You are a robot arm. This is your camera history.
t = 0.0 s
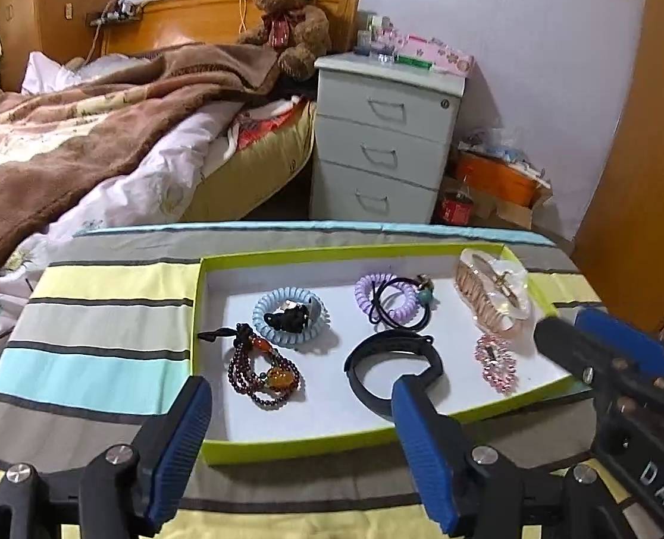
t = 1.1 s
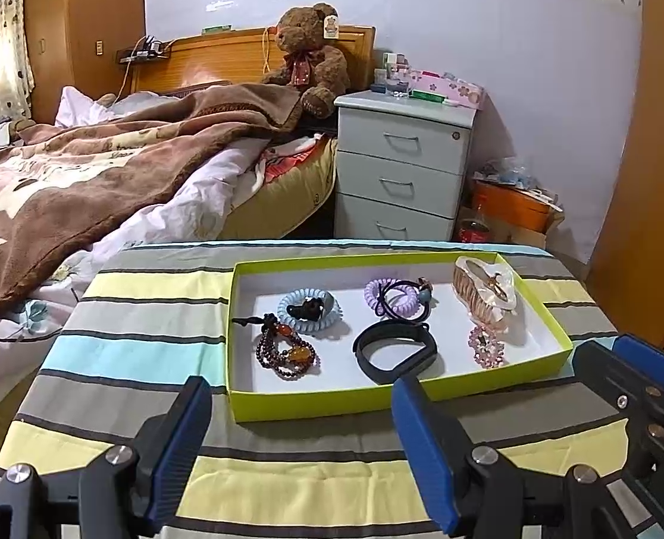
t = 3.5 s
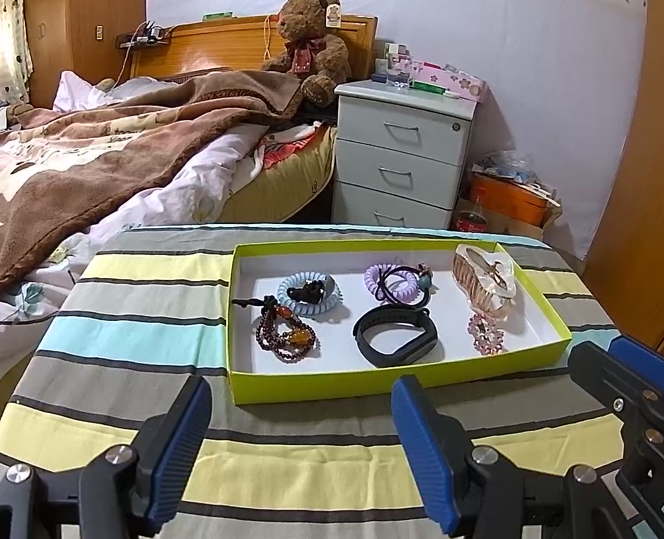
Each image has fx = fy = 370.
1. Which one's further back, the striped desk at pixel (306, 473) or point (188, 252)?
point (188, 252)
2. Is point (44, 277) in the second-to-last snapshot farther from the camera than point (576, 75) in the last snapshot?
no
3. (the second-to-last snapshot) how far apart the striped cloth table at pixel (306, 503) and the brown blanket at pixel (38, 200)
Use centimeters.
~78.7 cm
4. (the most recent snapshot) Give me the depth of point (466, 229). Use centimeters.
~113.4 cm
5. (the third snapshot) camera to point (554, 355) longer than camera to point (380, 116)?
no
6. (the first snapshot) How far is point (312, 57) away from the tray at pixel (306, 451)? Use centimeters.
~102.3 cm
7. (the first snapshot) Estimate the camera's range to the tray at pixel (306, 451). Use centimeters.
~17.9 cm
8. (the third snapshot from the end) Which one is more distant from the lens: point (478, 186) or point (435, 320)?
point (478, 186)
